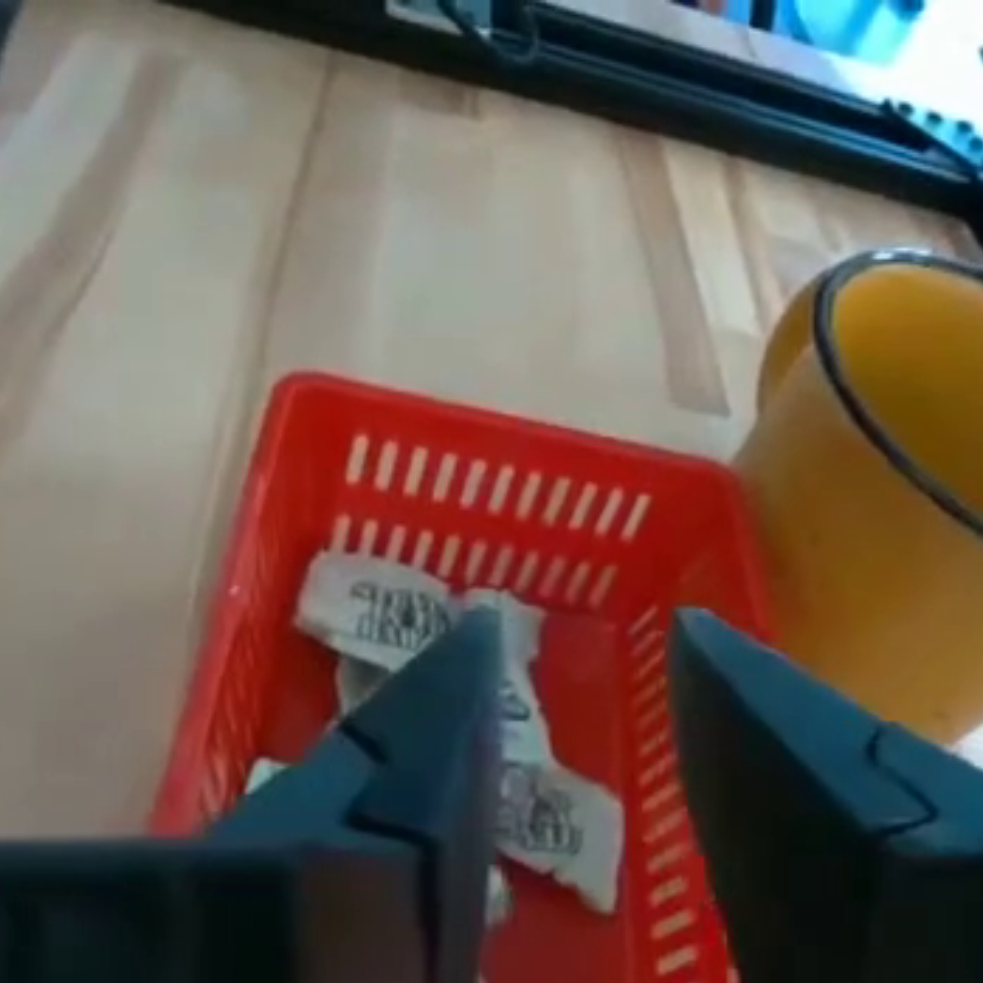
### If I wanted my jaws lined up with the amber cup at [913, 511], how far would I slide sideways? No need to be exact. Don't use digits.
Right: seven centimetres.

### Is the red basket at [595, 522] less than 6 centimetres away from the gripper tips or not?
No.

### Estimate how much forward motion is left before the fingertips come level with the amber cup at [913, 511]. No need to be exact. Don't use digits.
Eight centimetres.

